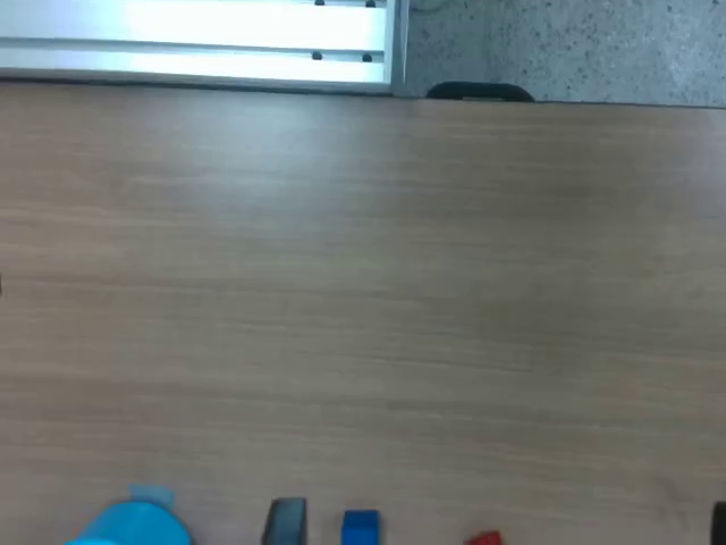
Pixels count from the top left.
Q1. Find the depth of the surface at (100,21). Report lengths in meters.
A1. ~0.423 meters.

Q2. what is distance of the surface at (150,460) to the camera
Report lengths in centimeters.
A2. ~52.1 centimeters.

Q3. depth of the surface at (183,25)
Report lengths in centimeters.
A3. ~42.0 centimeters.

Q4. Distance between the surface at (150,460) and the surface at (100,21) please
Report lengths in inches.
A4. ~12.1 inches.

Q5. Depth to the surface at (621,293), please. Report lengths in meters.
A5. ~0.476 meters.

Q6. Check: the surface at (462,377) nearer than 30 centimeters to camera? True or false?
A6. False.

